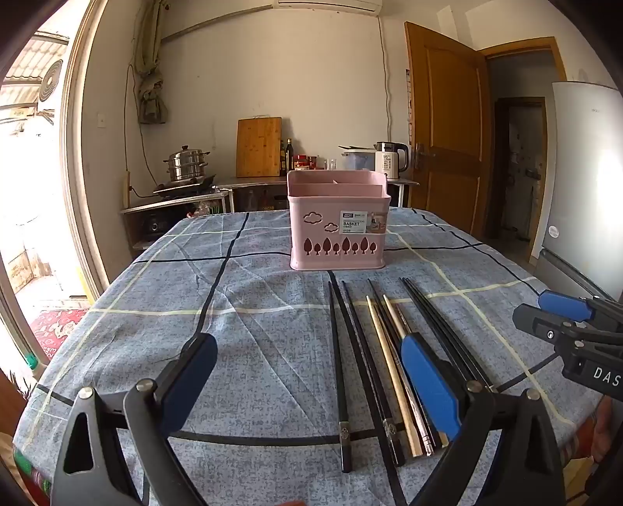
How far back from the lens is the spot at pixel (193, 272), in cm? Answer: about 34.1 centimetres
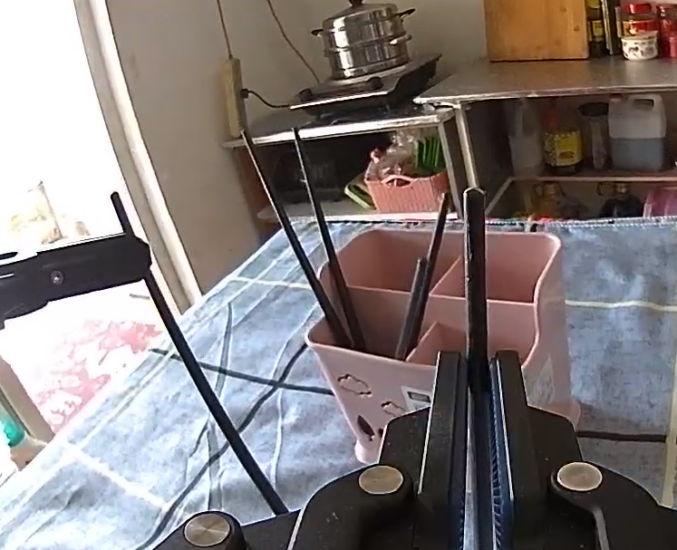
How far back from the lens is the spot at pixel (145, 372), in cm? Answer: about 57.2 centimetres
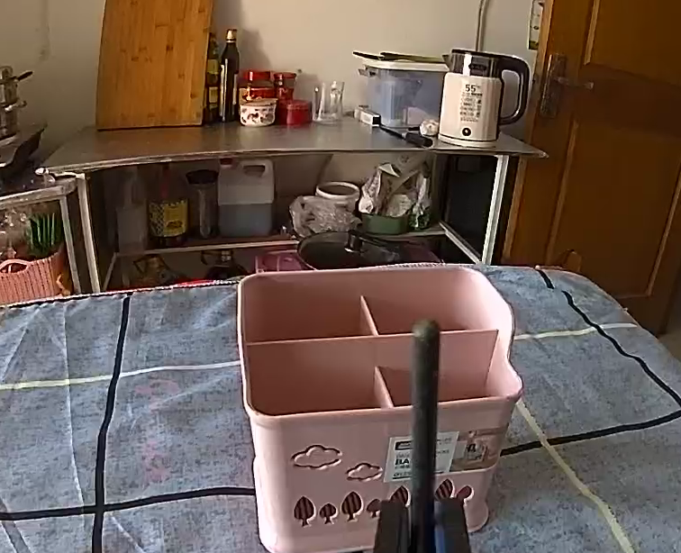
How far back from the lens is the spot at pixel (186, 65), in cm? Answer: about 139.3 centimetres
